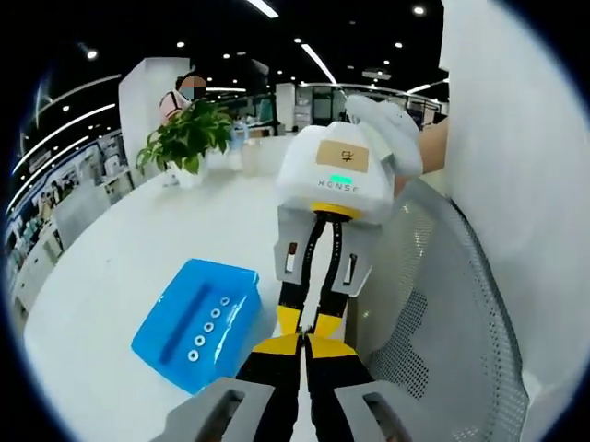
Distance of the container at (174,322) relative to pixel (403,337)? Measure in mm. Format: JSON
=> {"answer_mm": 298}
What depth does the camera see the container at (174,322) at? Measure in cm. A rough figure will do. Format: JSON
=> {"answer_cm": 21}
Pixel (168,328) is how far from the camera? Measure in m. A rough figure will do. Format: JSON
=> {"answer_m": 0.20}
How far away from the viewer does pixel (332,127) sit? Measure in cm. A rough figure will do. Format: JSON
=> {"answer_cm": 9}
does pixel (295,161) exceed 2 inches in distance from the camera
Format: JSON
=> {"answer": true}
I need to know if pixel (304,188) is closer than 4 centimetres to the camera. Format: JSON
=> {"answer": false}
